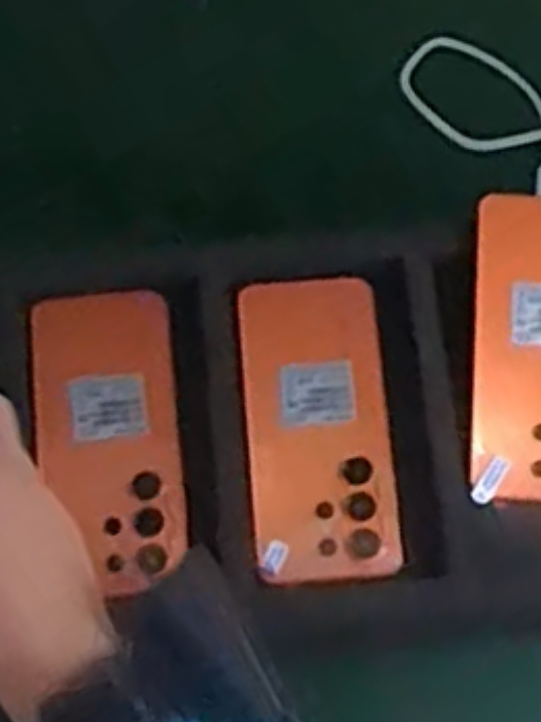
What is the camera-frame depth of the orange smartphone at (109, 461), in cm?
64.4
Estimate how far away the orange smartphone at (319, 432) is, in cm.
65.1
